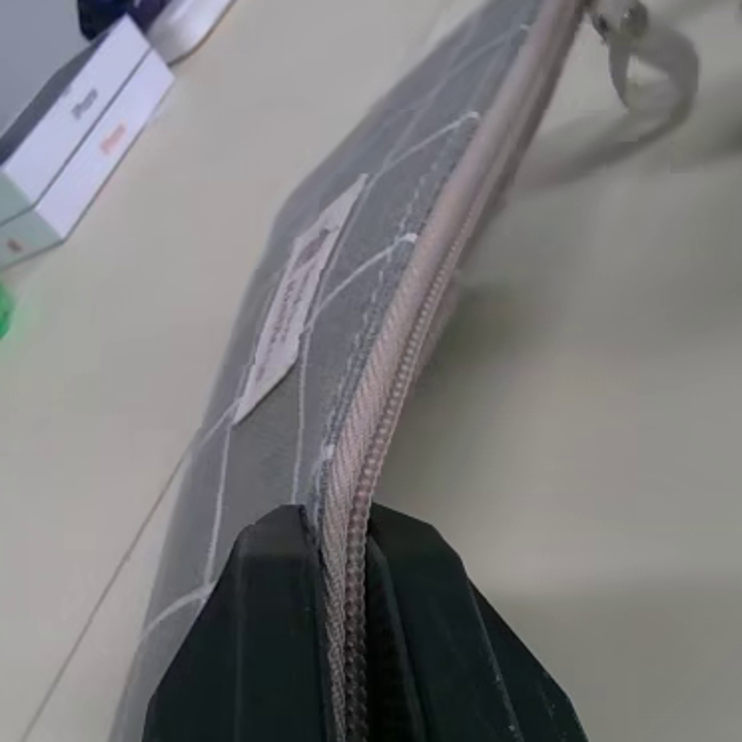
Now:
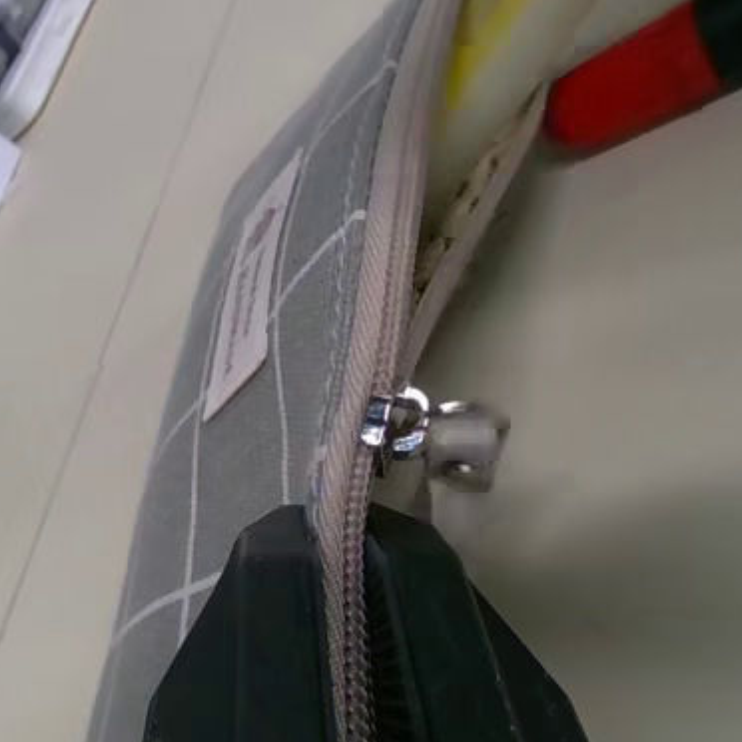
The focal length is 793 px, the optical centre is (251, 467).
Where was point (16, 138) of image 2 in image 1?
[173, 63]
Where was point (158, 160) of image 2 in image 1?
[354, 105]
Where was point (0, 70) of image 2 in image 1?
out of view
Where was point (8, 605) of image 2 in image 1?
[131, 514]
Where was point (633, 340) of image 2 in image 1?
out of view
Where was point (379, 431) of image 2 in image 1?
moved
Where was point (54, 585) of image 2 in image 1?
hidden
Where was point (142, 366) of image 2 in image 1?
hidden
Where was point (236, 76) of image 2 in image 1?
hidden
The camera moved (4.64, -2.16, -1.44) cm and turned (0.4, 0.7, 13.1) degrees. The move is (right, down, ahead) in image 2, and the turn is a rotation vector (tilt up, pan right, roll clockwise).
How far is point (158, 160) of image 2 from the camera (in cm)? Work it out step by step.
Match in image 1: (354, 105)
Lens distortion: small
Without the rotation = (354, 105) rotated by (-0.4, -0.7, -13.1) degrees = (260, 99)
Shift in x = 260 - 158 = 102 px
Pixels from centre = 260 - 251 = 9 px
Depth = (focal length · move right - pixels from centre · move ahead) / shift = (793 · 4.64 - 9 · (-1.44)) / 102 = (3679.52 - (-12.96)) / 102 = 3692.48 / 102 = 36.2 cm
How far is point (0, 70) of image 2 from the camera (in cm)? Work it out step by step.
Match in image 1: out of view, so can't triangulate
Estimated depth ≈ 59.2 cm
